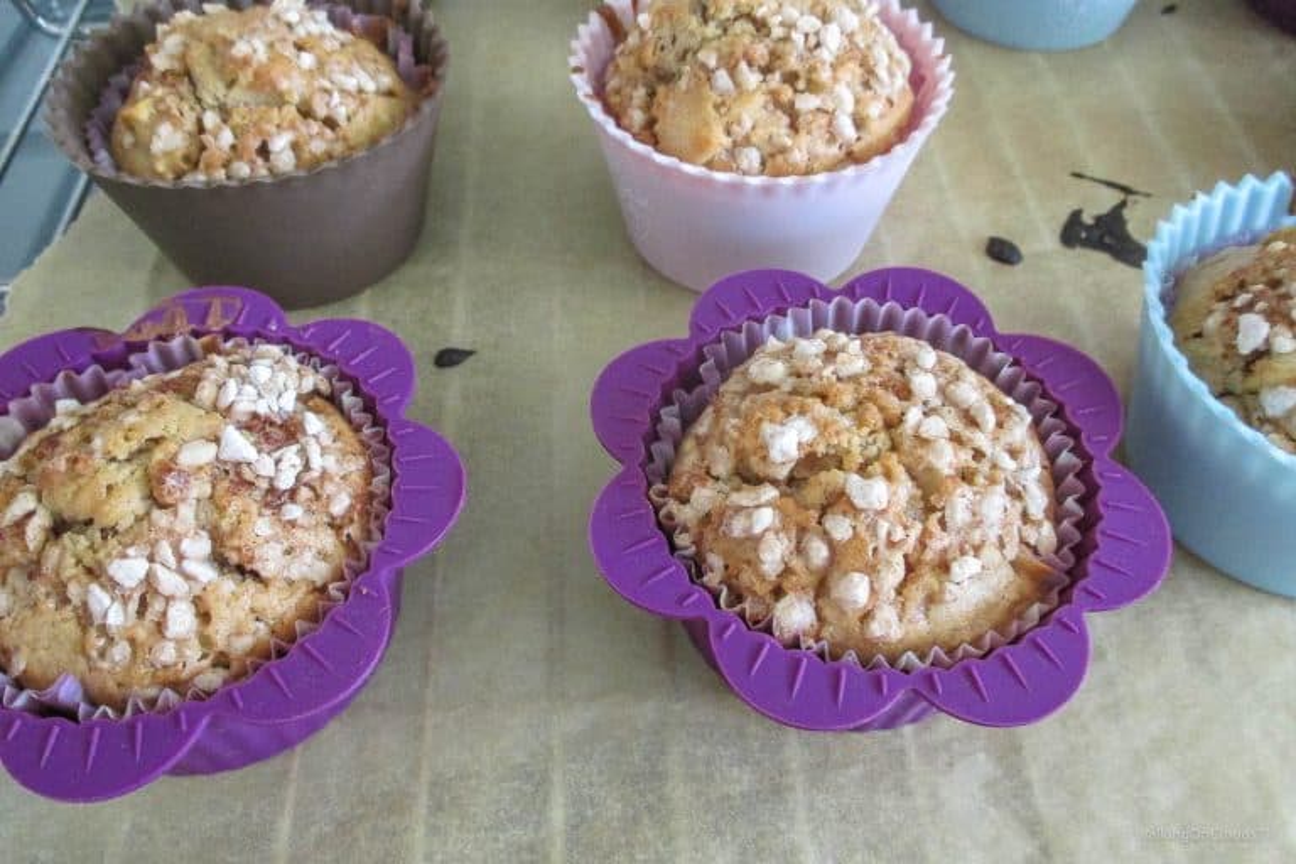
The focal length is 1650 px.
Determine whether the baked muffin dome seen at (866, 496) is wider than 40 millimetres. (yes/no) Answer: Yes
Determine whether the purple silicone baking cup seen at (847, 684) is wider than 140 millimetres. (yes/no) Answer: No
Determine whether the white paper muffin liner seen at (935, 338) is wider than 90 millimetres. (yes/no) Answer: No
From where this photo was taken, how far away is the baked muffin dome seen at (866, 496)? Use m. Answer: Roughly 0.254 metres
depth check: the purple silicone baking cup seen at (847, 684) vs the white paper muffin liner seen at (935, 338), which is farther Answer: The white paper muffin liner
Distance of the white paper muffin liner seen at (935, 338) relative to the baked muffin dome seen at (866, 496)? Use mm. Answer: Roughly 51 millimetres
